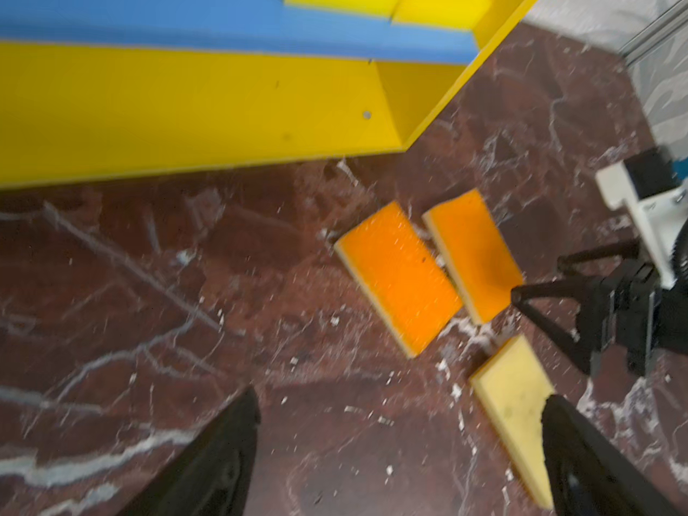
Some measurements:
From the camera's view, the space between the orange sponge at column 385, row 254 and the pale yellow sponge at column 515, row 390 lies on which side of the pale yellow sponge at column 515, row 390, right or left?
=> left
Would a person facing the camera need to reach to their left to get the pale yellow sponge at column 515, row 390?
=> yes
